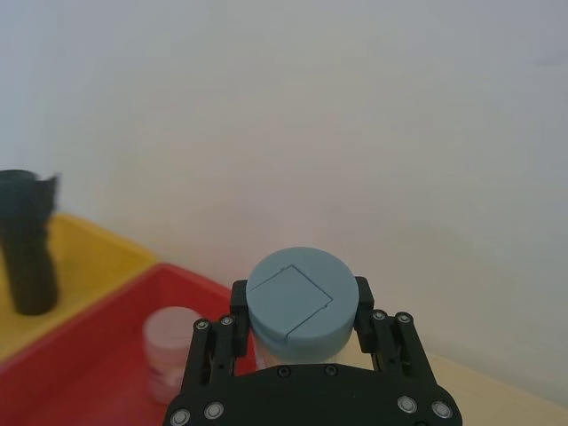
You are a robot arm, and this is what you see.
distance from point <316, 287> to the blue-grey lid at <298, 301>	1.1 cm
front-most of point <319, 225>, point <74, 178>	point <319, 225>
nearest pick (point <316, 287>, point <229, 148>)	point <316, 287>
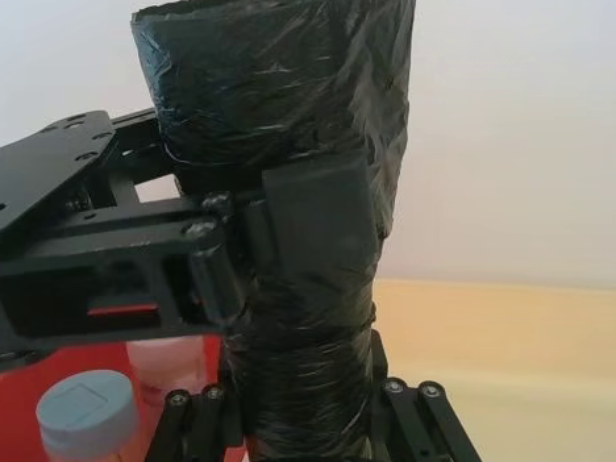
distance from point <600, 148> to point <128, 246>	38.4 cm
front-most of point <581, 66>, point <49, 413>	point <49, 413>
